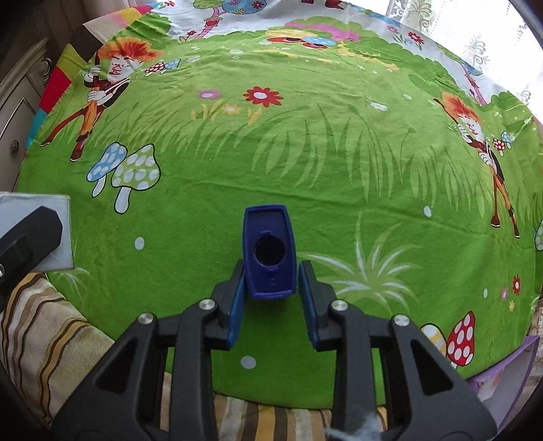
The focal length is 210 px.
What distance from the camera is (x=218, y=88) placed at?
0.635 feet

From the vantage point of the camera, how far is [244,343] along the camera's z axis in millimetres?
110

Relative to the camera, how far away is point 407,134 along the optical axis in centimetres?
17.6

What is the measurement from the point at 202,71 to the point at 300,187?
0.205m

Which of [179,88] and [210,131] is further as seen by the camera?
[179,88]

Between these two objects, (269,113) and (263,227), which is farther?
(269,113)

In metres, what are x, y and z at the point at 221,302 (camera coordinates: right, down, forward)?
(-0.023, 0.039, 0.081)

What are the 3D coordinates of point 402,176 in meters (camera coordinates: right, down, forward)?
(0.111, -0.030, 0.156)

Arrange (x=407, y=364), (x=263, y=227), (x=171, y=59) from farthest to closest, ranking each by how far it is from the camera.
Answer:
(x=171, y=59)
(x=263, y=227)
(x=407, y=364)

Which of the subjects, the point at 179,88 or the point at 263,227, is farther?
the point at 179,88

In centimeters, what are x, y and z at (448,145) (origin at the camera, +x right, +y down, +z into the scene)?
(20.9, -7.9, 17.7)

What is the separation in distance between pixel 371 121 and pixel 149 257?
8.95 inches

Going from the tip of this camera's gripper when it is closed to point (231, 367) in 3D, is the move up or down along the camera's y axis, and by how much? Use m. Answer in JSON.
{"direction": "down", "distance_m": 0.063}

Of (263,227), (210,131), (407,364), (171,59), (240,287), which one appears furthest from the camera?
(171,59)

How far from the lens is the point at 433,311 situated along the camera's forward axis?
0.371 ft

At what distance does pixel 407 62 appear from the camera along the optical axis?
0.818 feet

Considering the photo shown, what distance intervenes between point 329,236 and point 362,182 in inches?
2.07

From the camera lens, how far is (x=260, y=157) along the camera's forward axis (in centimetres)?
15.8

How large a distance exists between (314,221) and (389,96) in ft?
0.643

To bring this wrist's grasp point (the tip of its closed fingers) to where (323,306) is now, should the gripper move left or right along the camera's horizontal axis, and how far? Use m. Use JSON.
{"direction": "right", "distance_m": 0.019}

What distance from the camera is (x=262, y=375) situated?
10.1 centimetres

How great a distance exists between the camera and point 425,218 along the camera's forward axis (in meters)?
0.141

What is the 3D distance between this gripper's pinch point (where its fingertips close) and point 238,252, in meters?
0.026

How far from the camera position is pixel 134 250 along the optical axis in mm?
127

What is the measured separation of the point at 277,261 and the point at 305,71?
0.732 feet

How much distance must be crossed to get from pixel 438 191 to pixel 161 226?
0.782ft

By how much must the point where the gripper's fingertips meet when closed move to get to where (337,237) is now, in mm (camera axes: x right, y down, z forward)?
(41, -18, 7)
